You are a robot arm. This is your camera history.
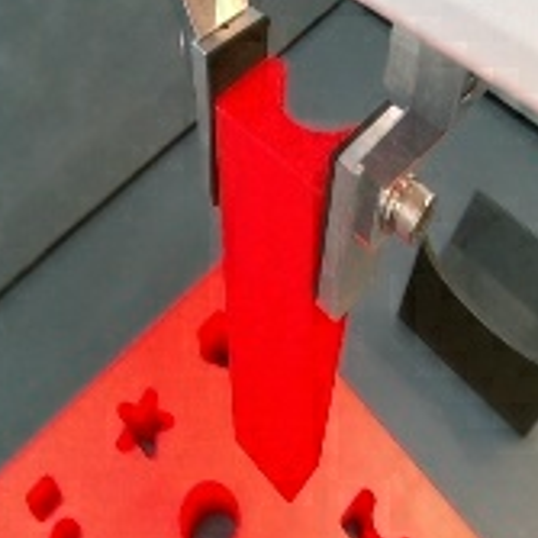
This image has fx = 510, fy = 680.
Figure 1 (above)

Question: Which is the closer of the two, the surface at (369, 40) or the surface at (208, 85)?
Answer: Closer: the surface at (208, 85)

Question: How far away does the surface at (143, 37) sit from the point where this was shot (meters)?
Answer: It's roughly 0.480 m from the lens.

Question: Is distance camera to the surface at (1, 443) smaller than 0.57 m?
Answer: Yes.

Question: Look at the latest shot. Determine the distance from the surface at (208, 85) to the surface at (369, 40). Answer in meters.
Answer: That's roughly 0.498 m.

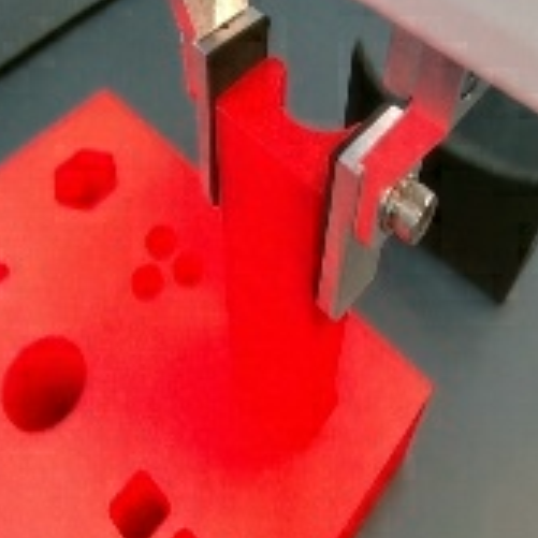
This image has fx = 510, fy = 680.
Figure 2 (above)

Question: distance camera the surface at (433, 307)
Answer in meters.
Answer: Somewhere near 0.289 m.

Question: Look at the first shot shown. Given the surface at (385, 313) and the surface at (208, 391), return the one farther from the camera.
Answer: The surface at (385, 313) is more distant.

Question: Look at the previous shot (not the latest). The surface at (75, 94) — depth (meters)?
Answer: Somewhere near 0.448 m.

